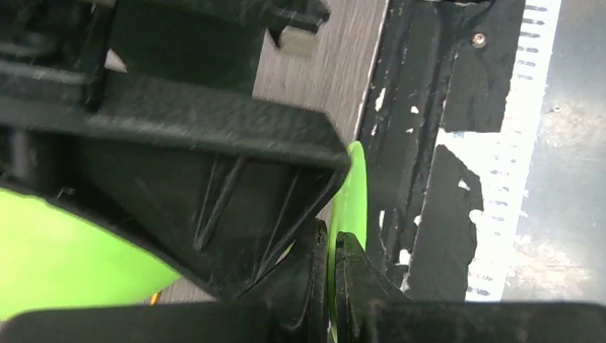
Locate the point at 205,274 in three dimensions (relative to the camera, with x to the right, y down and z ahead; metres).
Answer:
(-0.028, 0.030, 0.131)

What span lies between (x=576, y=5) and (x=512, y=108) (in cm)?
9.3

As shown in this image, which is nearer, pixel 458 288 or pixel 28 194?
pixel 28 194

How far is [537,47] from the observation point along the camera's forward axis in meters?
0.32

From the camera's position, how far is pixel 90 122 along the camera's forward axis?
8.1 cm

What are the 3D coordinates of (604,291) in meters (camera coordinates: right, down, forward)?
(0.208, 0.083, 0.280)

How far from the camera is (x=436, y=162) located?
1.068ft

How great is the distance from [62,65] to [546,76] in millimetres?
330

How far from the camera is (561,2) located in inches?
12.63

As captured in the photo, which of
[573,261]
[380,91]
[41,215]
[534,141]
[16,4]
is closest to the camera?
[16,4]

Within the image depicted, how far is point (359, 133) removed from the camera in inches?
13.80

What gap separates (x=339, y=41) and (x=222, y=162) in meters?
0.29

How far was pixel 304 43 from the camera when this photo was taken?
0.352 ft

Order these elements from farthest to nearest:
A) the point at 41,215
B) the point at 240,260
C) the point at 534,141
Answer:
1. the point at 534,141
2. the point at 41,215
3. the point at 240,260

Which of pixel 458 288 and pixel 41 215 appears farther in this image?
pixel 458 288

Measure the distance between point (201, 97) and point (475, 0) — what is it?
0.31m

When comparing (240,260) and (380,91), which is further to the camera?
(380,91)

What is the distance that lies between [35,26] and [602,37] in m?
0.36

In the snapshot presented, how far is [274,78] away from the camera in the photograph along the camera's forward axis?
0.38 m

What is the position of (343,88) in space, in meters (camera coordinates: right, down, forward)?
(0.034, -0.067, 0.360)

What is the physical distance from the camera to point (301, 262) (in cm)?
10.9

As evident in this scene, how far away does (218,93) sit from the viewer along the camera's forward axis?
0.10m

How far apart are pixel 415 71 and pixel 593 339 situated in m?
0.33
